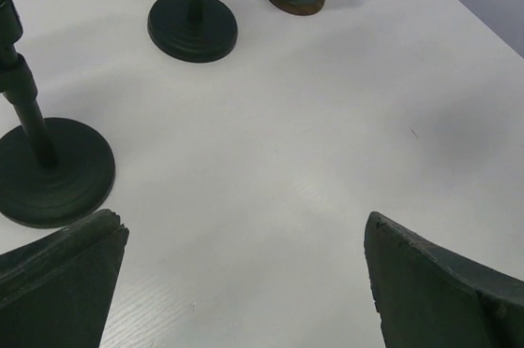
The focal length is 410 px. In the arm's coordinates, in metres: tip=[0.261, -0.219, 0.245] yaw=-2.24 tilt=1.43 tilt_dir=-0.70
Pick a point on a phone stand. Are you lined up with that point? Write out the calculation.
Phone stand: at (192, 27)
Where the gripper would land, going straight down: (190, 327)
Error right in the image ≈ -0.032 m
Error up in the image ≈ 0.340 m
Image right, in the arm's axes = (cos(yaw), sin(yaw)) = (cos(-2.24), sin(-2.24)) = (-0.620, -0.784)
Image up, in the arm's axes = (-sin(yaw), cos(yaw)) = (0.784, -0.620)
Move = error right · image right + error up · image up = -0.032 · (-0.620, -0.784) + 0.340 · (0.784, -0.620) = (0.286, -0.186) m
Goal = tip + move = (0.261, -0.219) + (0.286, -0.186) = (0.547, -0.405) m
Distance to move = √(0.286² + (-0.186)²) = 0.341 m
Lined up (within 0.02 m)? 0.341 ≥ 0.02, so no
